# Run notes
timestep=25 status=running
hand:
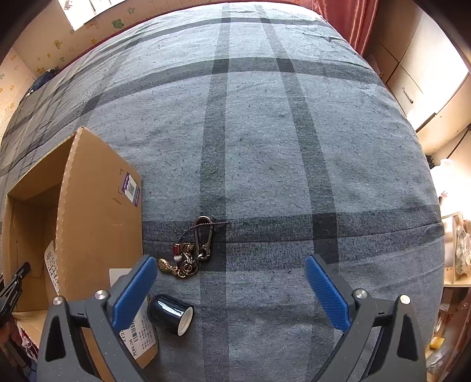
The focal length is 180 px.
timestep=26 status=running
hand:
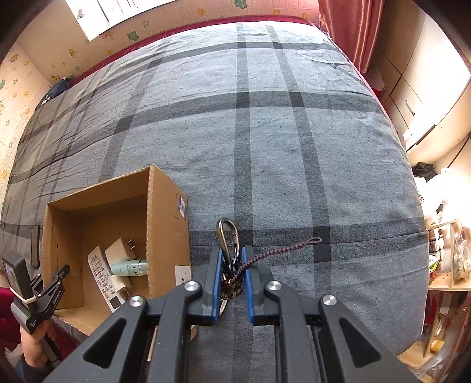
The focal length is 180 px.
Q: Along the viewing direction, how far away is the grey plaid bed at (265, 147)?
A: Approximately 30.1 cm.
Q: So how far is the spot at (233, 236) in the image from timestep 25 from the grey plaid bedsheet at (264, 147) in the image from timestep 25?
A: It's about 10.7 cm.
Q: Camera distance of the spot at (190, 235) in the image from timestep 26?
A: About 27.4 cm.
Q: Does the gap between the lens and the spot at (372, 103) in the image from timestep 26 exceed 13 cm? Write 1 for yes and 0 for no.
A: 1
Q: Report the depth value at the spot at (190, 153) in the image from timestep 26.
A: 31.8 cm, roughly.
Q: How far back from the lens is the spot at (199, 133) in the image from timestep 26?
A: 33.1 cm from the camera.
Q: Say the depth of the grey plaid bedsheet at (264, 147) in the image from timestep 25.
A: 20.1 cm or so.
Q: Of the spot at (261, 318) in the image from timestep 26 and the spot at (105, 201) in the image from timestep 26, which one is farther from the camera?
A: The spot at (105, 201) in the image from timestep 26 is further away.
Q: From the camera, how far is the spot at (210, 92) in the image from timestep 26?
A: It's 36.2 cm away.
